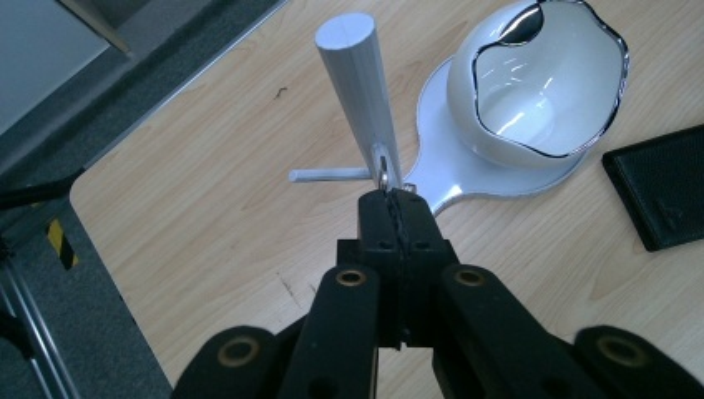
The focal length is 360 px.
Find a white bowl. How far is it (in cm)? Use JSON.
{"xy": [537, 78], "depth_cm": 34.4}
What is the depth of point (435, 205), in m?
0.342
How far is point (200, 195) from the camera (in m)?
0.404
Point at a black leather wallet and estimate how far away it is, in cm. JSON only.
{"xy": [653, 168], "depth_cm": 31.2}
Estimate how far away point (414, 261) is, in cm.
8.4
